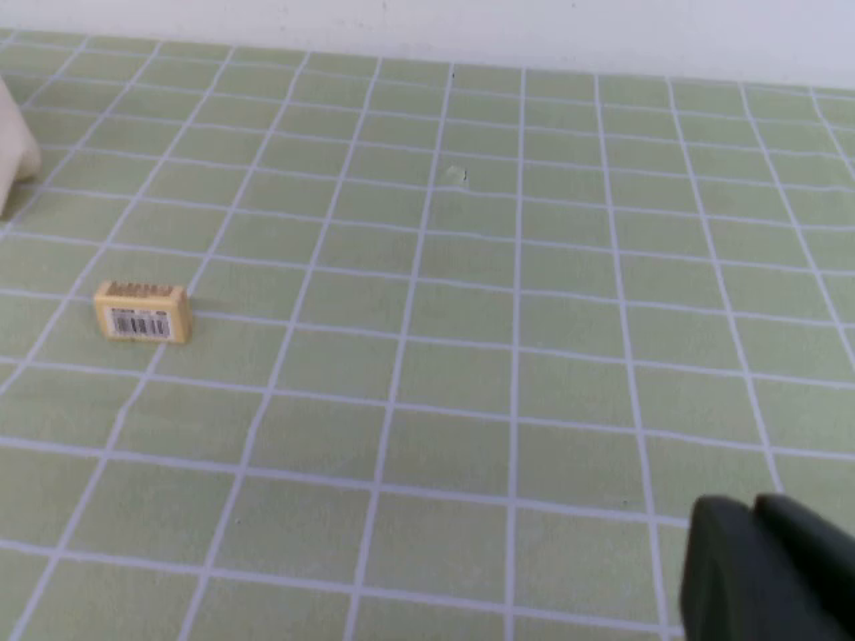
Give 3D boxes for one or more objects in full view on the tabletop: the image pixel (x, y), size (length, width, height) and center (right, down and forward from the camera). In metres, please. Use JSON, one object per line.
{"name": "small tan box", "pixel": [124, 311], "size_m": [0.037, 0.011, 0.022], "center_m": [-0.116, -0.002, 0.337]}

